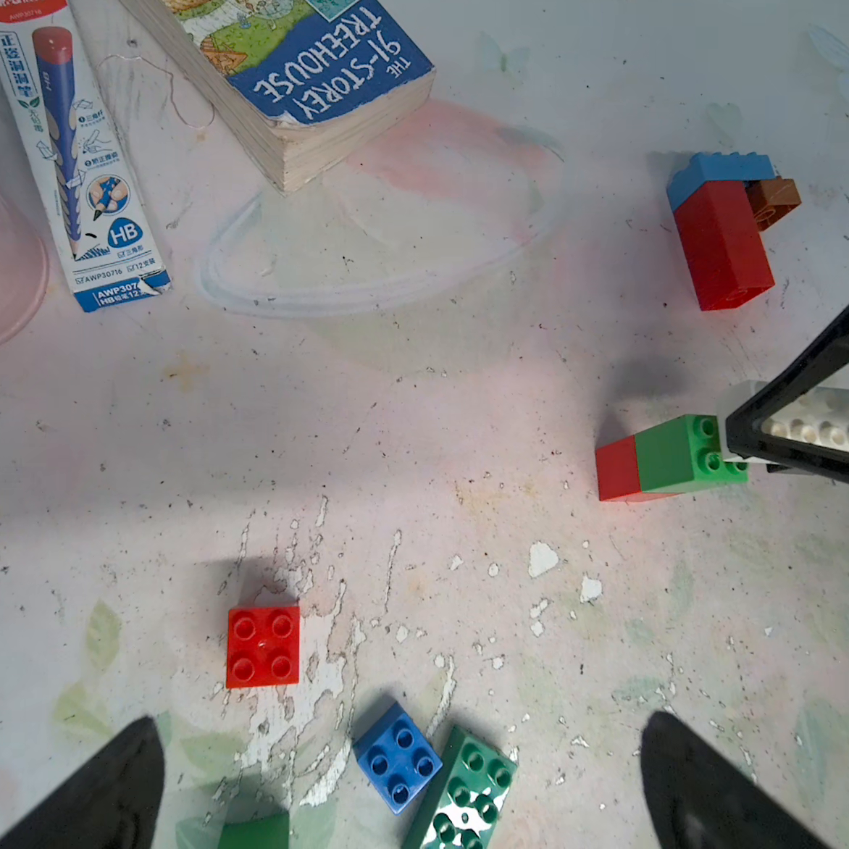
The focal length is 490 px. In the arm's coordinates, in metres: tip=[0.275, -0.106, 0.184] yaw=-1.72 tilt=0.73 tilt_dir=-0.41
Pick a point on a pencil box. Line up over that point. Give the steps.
Pencil box: at (72, 153)
Spot straight below the gripper: (327, 624)
Gap right in the picture ≈ -0.148 m
Gap up in the picture ≈ 0.237 m
Picture right, in the arm's axes = (cos(yaw), sin(yaw)) = (cos(-1.72), sin(-1.72)) = (-0.149, -0.989)
Picture up, in the arm's axes = (-sin(yaw), cos(yaw)) = (0.989, -0.149)
Move = gap right · picture right + gap up · picture up = -0.148 · (-0.149, -0.989) + 0.237 · (0.989, -0.149) = (0.256, 0.111) m
Goal = tip + move = (0.275, -0.106) + (0.256, 0.111) = (0.531, 0.005) m
Distance to move = √(0.256² + 0.111²) = 0.279 m
Lined up before moving (within 0.02 m)? 0.279 ≥ 0.02, so no
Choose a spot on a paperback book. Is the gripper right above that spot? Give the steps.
Paperback book: at (324, 62)
Spot straight below the gripper: (327, 624)
Gap right in the picture ≈ -0.015 m
Gap up in the picture ≈ 0.307 m
Picture right, in the arm's axes = (cos(yaw), sin(yaw)) = (cos(-1.72), sin(-1.72)) = (-0.149, -0.989)
Picture up, in the arm's axes = (-sin(yaw), cos(yaw)) = (0.989, -0.149)
Move = gap right · picture right + gap up · picture up = -0.015 · (-0.149, -0.989) + 0.307 · (0.989, -0.149) = (0.306, -0.031) m
Goal = tip + move = (0.275, -0.106) + (0.306, -0.031) = (0.581, -0.137) m
Distance to move = √(0.306² + (-0.031)²) = 0.308 m
Lined up (within 0.02 m)? 0.308 ≥ 0.02, so no
